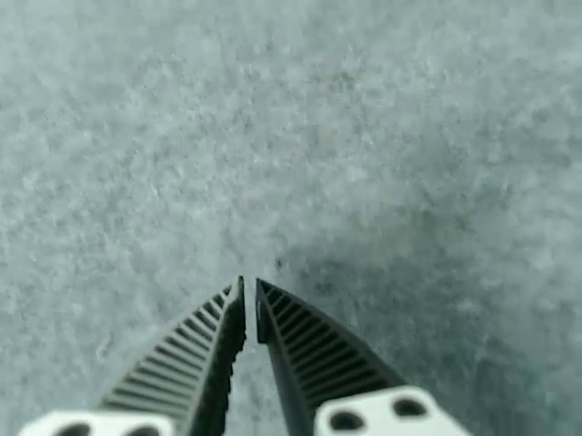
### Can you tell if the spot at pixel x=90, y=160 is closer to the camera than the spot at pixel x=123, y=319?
Nope

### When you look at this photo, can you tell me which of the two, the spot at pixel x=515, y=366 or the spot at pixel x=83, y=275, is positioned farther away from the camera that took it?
spot at pixel x=83, y=275

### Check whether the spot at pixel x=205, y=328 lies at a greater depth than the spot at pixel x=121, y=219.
Nope

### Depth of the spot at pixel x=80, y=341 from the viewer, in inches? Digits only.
5.9

